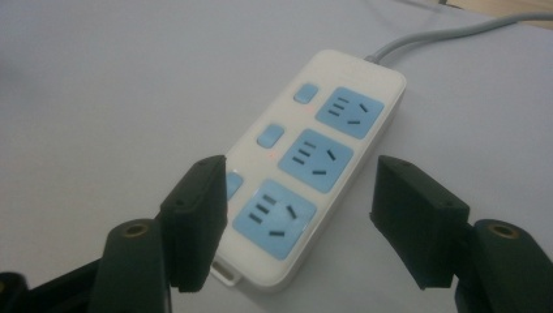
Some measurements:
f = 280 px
Q: Need the farther of the spot at pixel (13, 118) and the spot at pixel (385, 298) from the camera.
A: It would be the spot at pixel (13, 118).
Q: Need the farther of the spot at pixel (434, 292) and the spot at pixel (69, 153) from the camera.
A: It would be the spot at pixel (69, 153).
Q: Need the farther of the spot at pixel (256, 183) and the spot at pixel (382, 90) from the camera.
A: It would be the spot at pixel (382, 90).
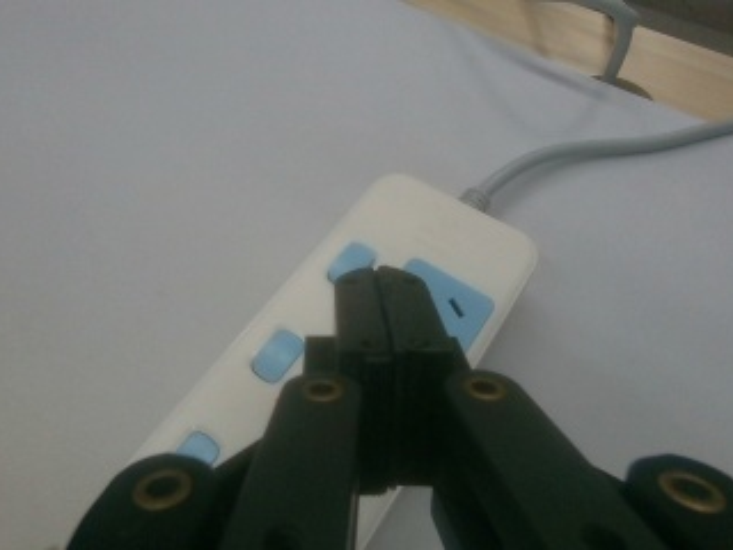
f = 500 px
Q: Need the farther of the spot at pixel (690, 124) and the spot at pixel (72, 273) from the camera.
A: It would be the spot at pixel (690, 124).
Q: Need the farther of the spot at pixel (51, 431) and the spot at pixel (367, 303) from the camera.
A: It would be the spot at pixel (51, 431).
Q: Need the farther of the spot at pixel (518, 200) and the spot at pixel (344, 409) from the camera.
A: It would be the spot at pixel (518, 200).
